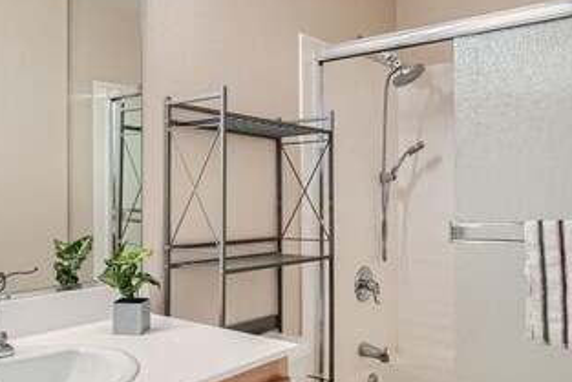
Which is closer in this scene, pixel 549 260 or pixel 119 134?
pixel 119 134

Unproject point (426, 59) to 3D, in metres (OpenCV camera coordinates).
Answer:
(0.70, -0.67, 2.92)

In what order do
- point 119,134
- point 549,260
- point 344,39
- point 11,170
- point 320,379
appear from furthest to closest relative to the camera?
point 344,39, point 320,379, point 549,260, point 119,134, point 11,170

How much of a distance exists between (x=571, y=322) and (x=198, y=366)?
1292 millimetres

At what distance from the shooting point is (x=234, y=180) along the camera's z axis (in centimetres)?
199

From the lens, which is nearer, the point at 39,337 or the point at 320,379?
the point at 39,337

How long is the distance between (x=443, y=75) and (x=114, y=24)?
1.83m

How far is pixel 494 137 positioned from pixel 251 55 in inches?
35.9

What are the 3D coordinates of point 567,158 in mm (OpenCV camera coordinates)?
(912, -109, 1938)

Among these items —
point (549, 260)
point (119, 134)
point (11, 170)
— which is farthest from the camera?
point (549, 260)

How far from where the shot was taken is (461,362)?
2105 millimetres

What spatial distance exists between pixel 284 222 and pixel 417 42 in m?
0.85

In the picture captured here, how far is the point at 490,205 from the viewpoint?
203 centimetres

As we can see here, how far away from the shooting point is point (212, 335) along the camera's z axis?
1.40 meters

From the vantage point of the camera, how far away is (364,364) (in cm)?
266

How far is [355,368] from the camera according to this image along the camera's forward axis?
8.53 ft

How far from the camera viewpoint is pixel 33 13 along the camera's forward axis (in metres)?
1.35

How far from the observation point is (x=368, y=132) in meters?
2.79

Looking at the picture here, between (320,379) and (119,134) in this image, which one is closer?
(119,134)

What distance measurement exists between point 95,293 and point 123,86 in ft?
1.96

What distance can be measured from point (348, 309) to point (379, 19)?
4.88ft

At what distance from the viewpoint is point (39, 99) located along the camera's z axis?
4.47ft

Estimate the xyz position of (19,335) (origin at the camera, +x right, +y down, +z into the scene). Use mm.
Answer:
(-662, 357, 1294)
